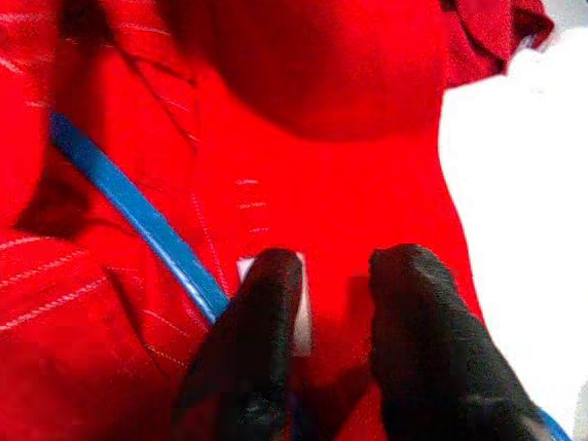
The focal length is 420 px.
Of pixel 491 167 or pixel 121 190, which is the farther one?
pixel 491 167

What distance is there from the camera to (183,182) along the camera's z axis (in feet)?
0.391

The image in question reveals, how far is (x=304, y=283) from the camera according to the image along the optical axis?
0.373 feet

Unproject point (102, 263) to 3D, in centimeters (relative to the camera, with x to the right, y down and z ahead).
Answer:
(-4.5, 1.0, 9.9)

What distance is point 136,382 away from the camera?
8.8 centimetres

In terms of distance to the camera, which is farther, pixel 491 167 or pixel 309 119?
pixel 491 167

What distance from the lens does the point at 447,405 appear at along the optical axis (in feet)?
0.190

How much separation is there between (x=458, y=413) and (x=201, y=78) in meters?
0.111

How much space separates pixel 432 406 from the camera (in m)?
0.060

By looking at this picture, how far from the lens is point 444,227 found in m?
0.150

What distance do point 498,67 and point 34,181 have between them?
0.222 meters

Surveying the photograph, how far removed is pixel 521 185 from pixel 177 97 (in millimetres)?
182

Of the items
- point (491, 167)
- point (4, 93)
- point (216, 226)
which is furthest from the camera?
point (491, 167)

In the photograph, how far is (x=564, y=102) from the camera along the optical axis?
26.0 cm

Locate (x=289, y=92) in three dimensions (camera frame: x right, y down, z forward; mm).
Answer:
(-1, -38, 125)

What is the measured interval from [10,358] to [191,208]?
54 millimetres

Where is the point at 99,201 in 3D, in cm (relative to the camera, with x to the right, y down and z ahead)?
(-4.9, -0.5, 10.7)

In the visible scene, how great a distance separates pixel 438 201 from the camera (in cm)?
15.2

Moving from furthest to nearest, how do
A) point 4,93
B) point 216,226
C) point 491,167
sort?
point 491,167 > point 216,226 > point 4,93

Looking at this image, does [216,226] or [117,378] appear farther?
[216,226]

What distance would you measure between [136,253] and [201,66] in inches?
2.35

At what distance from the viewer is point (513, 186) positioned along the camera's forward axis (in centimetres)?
21.4
